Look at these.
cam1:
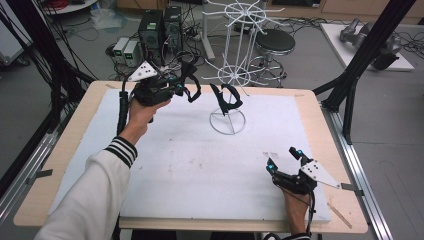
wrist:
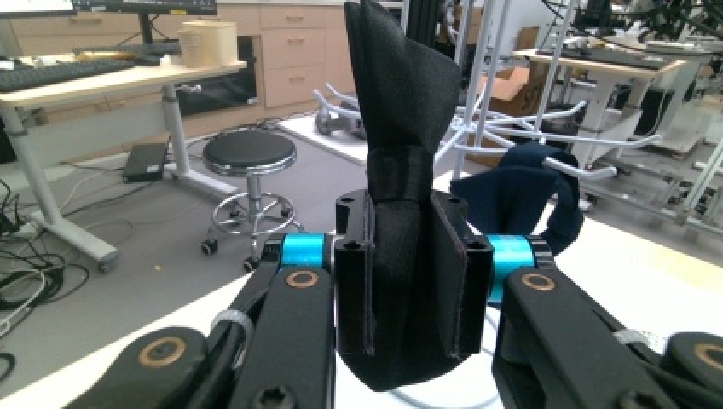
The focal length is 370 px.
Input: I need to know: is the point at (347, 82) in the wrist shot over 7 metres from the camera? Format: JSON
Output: {"estimate": false}
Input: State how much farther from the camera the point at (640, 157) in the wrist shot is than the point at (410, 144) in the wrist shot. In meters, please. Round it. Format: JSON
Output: {"estimate_m": 2.5}
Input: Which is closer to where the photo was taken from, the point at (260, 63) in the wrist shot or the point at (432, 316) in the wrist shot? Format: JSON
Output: {"estimate": "point at (432, 316) in the wrist shot"}
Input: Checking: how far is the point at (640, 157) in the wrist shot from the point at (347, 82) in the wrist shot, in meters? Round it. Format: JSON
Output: {"estimate_m": 2.3}
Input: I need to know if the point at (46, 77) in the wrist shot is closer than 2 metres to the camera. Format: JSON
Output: {"estimate": true}
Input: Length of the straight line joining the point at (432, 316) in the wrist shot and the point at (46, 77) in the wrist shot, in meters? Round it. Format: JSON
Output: {"estimate_m": 1.4}
